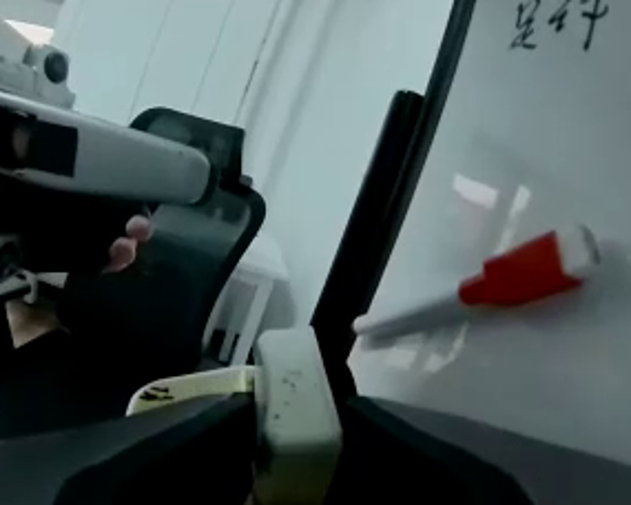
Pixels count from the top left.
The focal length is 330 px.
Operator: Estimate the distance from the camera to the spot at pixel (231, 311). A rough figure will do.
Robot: 4 feet
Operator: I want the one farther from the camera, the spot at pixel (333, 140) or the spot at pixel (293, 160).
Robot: the spot at pixel (293, 160)
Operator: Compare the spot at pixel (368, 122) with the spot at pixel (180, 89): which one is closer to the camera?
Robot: the spot at pixel (368, 122)
